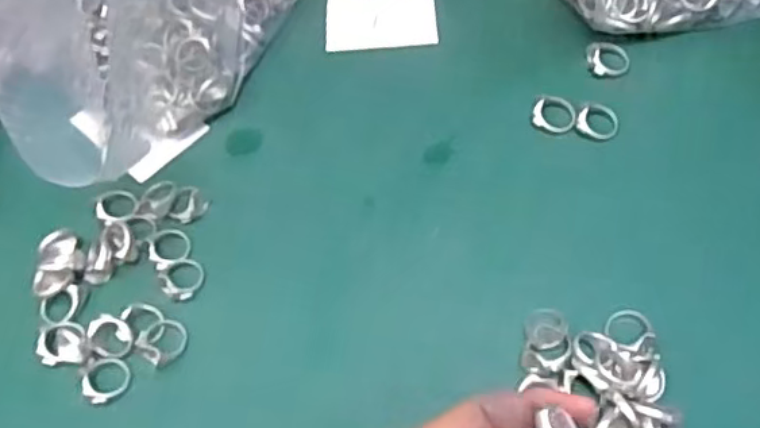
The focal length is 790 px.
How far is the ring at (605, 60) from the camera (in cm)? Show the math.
Edge pixels: (585, 60), (630, 60)
Real span: about 2.9 cm
Span in pixels = 630 - 585 = 45 px
Distance = focal length * real span / span in pixels = 790 * 2.9 / 45 = 50.9 cm
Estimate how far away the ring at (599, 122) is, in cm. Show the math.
Edge pixels: (574, 123), (619, 123)
Real span: about 2.7 cm
Span in pixels = 619 - 574 = 45 px
Distance = focal length * real span / span in pixels = 790 * 2.7 / 45 = 47.4 cm
